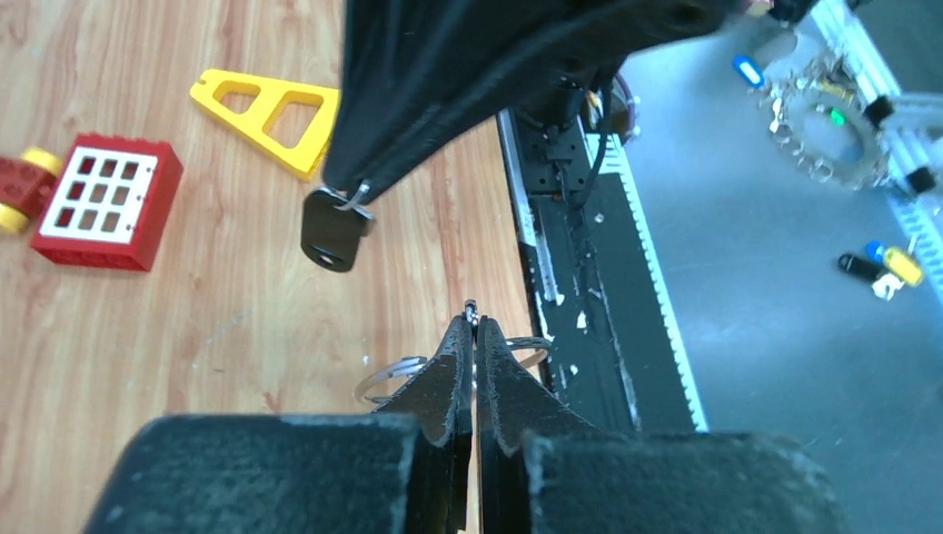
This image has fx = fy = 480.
If the red block at (102, 221) were shoved to the right across the picture, would it head toward the edge or the middle?
The middle
With pixel x increasing to the right, is the image centre's x minus the red block at (102, 221)'s x-coordinate negative or positive?
Positive
